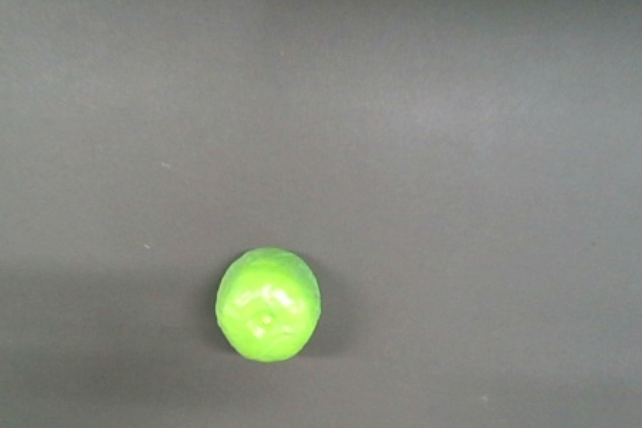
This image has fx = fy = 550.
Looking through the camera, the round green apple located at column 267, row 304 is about 348 millimetres away.
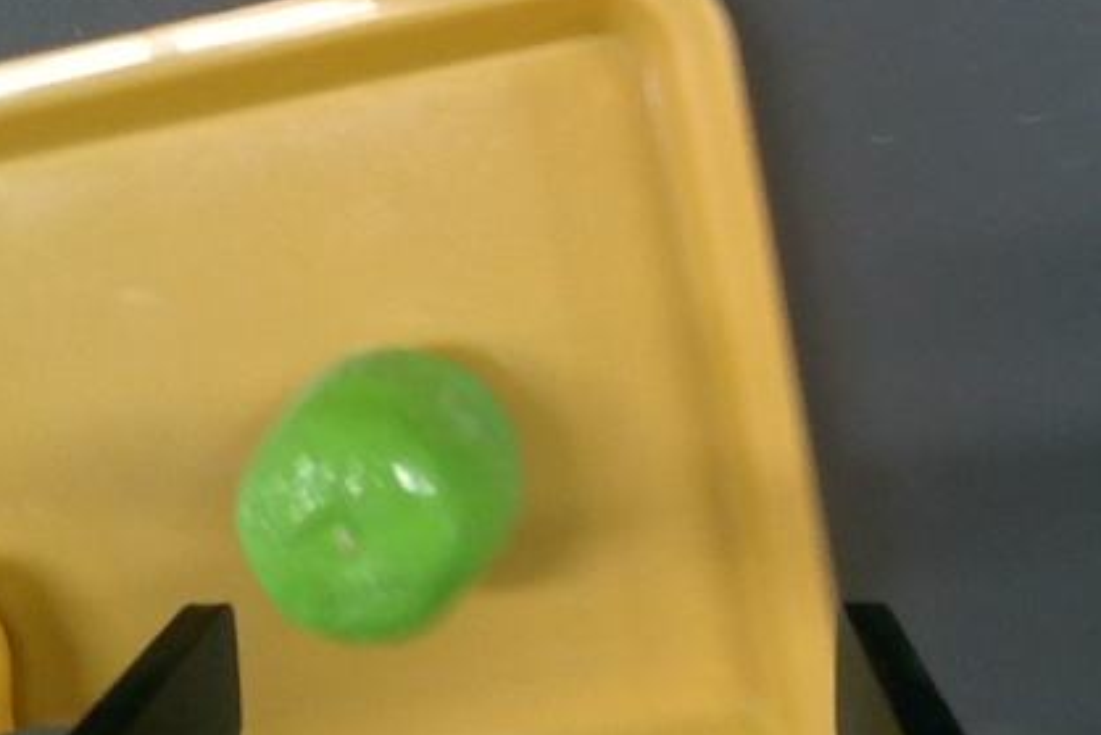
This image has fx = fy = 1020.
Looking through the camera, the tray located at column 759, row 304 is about 272 millimetres away.
